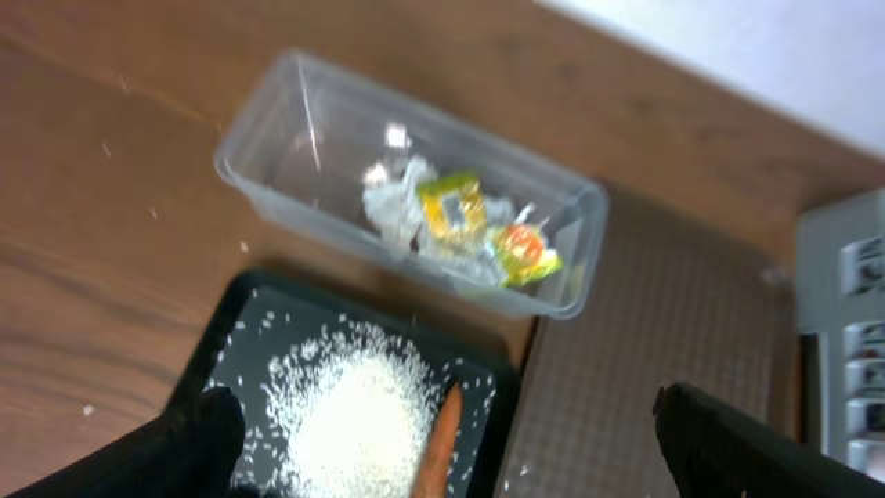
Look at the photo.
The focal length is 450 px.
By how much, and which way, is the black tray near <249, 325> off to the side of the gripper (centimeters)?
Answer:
Left: 17.7 centimeters.
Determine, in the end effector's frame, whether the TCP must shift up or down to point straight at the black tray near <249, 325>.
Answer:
Down.
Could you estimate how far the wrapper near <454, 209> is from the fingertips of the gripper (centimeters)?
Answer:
Roughly 31.4 centimeters.
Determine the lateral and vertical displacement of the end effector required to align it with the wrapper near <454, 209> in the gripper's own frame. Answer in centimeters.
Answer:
Right: 0.8 centimeters and down: 7.2 centimeters.
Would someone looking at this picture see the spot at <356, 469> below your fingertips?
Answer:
Yes.
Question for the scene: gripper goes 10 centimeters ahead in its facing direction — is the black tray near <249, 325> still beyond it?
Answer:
Yes.
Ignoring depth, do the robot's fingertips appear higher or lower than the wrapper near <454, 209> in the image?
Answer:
Lower.
